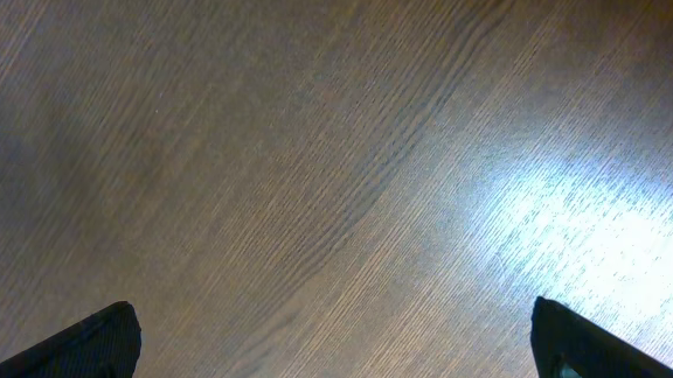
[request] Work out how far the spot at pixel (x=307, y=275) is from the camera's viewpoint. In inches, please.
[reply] 11.5 inches
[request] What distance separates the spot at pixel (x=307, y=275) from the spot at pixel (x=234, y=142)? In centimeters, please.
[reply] 11.5 centimeters
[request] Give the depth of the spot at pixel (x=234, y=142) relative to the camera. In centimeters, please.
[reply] 27.7 centimeters
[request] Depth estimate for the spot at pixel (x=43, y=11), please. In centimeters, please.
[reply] 25.9 centimeters
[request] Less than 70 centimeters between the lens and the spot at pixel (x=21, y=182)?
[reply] yep
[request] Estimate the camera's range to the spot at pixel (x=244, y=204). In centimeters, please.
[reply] 28.2 centimeters
